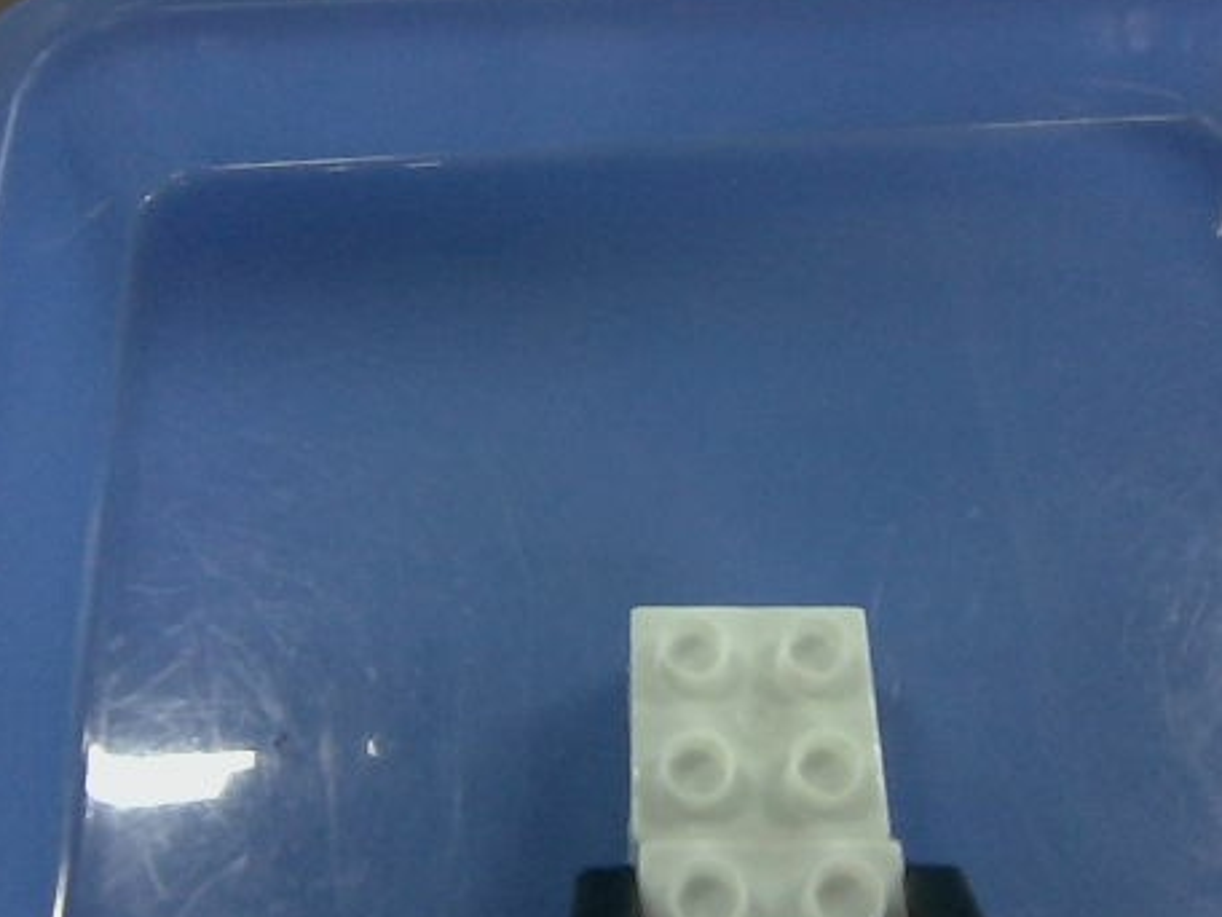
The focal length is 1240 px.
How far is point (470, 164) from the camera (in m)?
0.239
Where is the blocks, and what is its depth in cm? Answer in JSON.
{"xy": [754, 741], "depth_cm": 15.9}
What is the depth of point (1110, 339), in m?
0.224
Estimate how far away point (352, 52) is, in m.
0.223
